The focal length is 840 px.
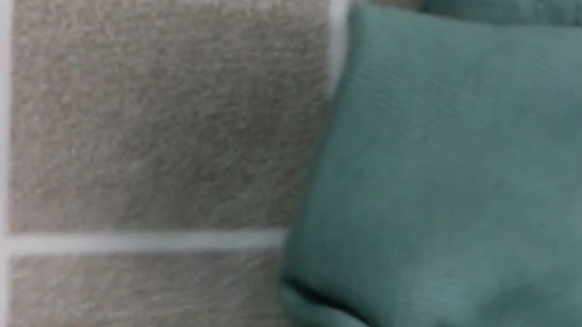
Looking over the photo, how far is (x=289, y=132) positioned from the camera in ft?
0.42

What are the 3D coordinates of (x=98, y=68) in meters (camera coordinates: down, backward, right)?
(-0.014, -0.130, -0.028)

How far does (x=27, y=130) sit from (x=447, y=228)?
6.3cm

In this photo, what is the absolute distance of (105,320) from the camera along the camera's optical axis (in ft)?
0.42

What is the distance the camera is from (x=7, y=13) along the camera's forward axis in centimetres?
13.0

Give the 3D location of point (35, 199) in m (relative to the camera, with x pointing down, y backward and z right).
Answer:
(0.005, -0.128, -0.037)

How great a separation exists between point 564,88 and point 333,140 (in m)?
0.04

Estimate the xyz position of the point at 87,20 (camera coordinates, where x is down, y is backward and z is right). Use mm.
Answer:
(-21, -130, -30)

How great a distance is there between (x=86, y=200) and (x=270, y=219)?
0.089 feet

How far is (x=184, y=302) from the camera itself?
128 millimetres

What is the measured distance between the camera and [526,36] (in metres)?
0.12

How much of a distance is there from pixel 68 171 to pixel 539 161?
0.07 m

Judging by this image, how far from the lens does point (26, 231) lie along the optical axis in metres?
0.13

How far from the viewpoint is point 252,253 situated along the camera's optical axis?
0.13 metres

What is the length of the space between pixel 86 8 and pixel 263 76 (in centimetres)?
2.8

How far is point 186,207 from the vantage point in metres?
0.13

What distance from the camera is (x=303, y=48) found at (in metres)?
0.13
